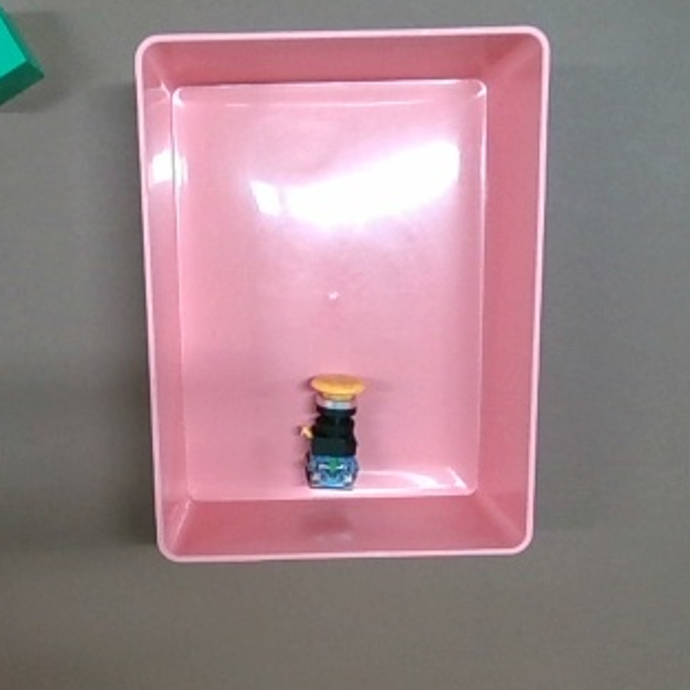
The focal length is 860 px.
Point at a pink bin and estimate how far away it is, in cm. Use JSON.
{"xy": [348, 182], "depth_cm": 60.1}
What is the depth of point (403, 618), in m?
0.665
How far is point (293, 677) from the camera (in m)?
0.675
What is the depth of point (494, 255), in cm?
59.1
